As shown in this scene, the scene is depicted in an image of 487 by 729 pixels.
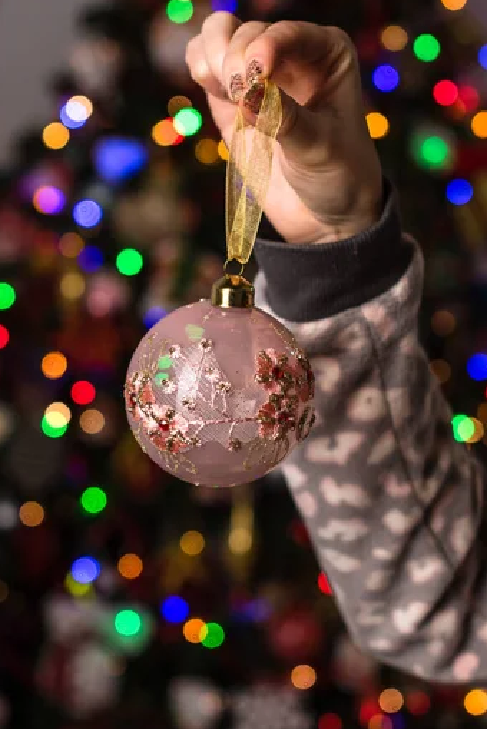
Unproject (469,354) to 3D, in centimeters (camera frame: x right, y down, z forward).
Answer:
(46, -2, 214)

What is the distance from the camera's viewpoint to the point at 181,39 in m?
2.06

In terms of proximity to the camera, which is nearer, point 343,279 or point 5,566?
point 343,279

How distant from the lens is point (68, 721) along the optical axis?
87.9 inches

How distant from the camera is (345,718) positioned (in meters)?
2.21

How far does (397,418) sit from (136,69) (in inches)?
60.0

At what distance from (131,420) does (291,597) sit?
159 centimetres

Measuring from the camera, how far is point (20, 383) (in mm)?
2179

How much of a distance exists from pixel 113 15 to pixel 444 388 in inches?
40.1

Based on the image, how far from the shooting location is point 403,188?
2.08 metres

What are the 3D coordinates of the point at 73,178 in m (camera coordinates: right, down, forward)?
(-0.35, -0.38, 2.16)

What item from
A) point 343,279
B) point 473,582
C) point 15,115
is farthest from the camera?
point 15,115

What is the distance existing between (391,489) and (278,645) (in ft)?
4.67

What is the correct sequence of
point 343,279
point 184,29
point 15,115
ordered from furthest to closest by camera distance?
point 15,115, point 184,29, point 343,279

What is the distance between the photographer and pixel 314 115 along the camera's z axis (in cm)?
66

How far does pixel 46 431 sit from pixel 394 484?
143 centimetres

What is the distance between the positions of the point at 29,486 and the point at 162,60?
2.96 ft

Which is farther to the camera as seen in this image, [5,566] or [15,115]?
[15,115]

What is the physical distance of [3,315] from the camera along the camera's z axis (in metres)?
2.18

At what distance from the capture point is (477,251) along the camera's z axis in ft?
7.44

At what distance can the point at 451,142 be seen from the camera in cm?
209

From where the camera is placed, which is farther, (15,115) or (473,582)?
(15,115)

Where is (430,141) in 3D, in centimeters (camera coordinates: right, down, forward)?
(37, -44, 207)
